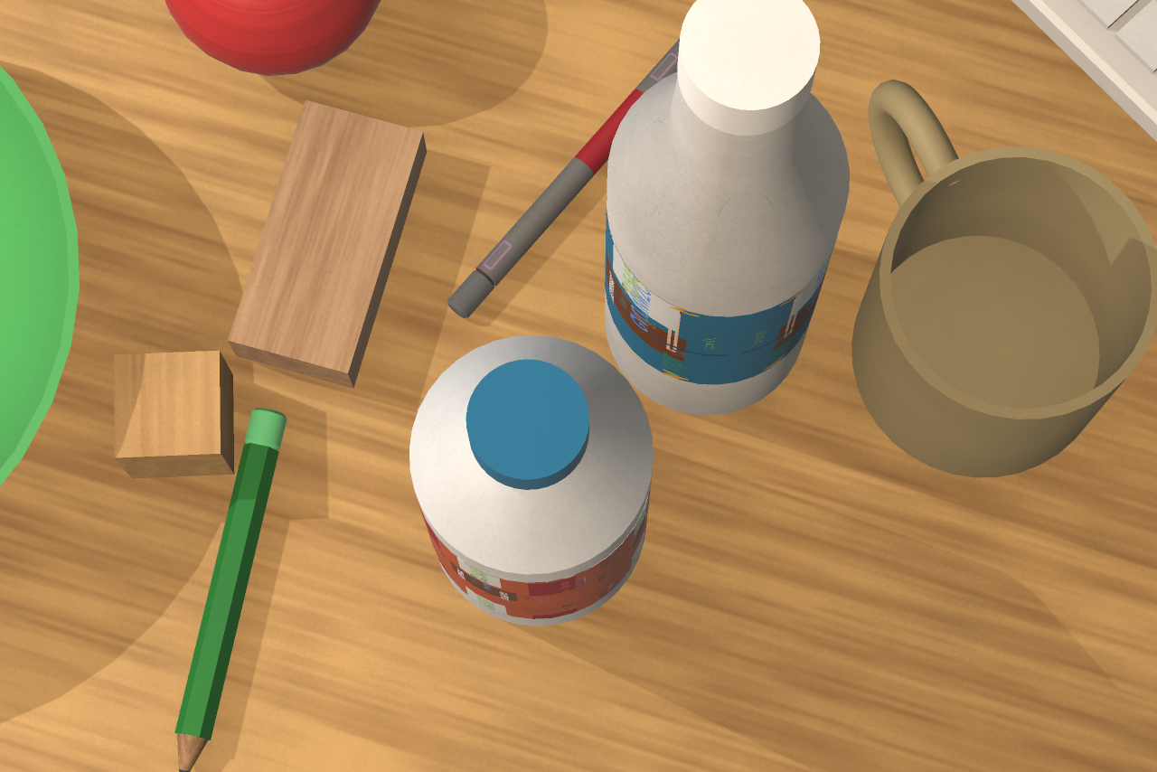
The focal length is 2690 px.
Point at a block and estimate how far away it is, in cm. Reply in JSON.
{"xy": [328, 244], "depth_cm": 78.4}
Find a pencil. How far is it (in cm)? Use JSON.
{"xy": [229, 584], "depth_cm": 77.1}
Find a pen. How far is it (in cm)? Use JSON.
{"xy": [552, 200], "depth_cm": 79.8}
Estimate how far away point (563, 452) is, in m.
0.651
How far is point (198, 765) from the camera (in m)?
0.769
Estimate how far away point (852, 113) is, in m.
0.813
